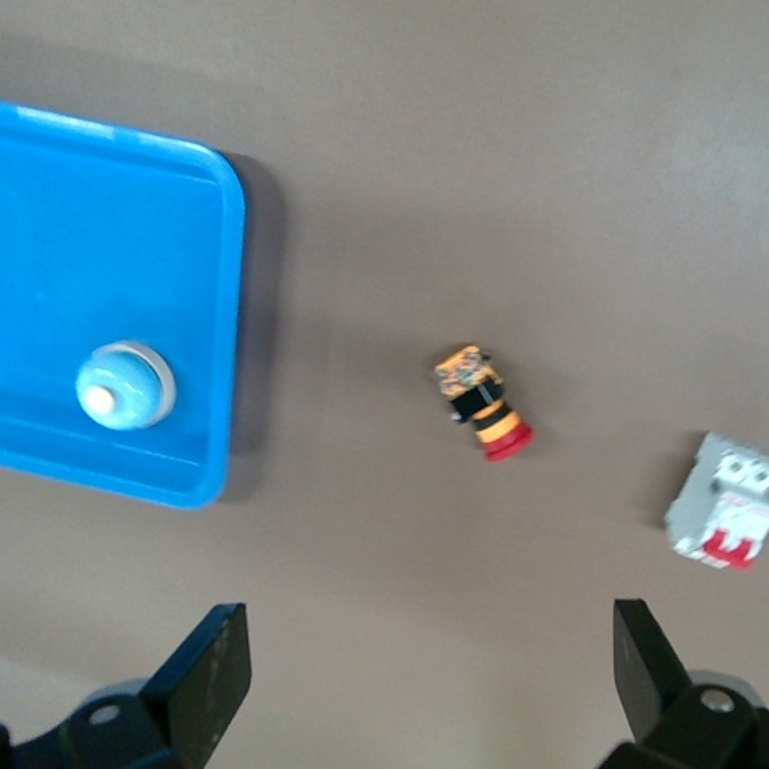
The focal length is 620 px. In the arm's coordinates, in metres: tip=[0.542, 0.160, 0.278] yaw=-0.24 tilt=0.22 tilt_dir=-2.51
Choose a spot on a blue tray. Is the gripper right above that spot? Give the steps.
Blue tray: pixel (100, 233)
Where the gripper would land: (509, 359)
Gap right in the image ≈ -0.291 m
Gap up in the image ≈ 0.088 m
Image right, in the arm's axes = (cos(yaw), sin(yaw)) = (cos(-0.24), sin(-0.24)) = (0.971, -0.238)
Image up, in the arm's axes = (-sin(yaw), cos(yaw)) = (0.238, 0.971)
Move = gap right × image right + gap up × image up = -0.291 × (0.971, -0.238) + 0.088 × (0.238, 0.971) = (-0.262, 0.155) m
New position = tip + move = (0.542, 0.160) + (-0.262, 0.155) = (0.280, 0.315) m
Length of the move = √((-0.262)² + 0.155²) = 0.304 m
Lined up (within 0.02 m)? 0.304 ≥ 0.02, so no
